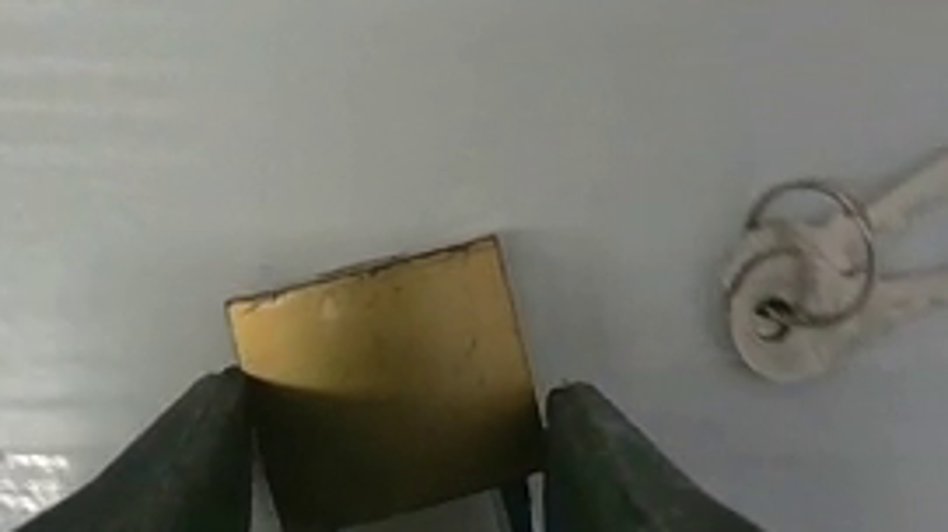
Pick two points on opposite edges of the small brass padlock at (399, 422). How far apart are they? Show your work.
Real size ≈ 2.6 cm
Opposite edges: (360, 266), (421, 510)
Size in pixels = √((421 − 360)² + (510 − 266)²) = 252 px
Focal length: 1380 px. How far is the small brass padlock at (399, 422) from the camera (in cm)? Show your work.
Distance from the camera = focal length × real size / size in pixels = 1380 × 2.6 / 252 = 14.2 cm
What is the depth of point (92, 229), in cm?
15.1
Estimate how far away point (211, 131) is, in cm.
15.2
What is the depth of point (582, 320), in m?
0.15
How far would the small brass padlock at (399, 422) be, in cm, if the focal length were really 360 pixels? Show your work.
Distance from the camera = focal length × real size / size in pixels = 360 × 2.6 / 252 = 3.7 cm
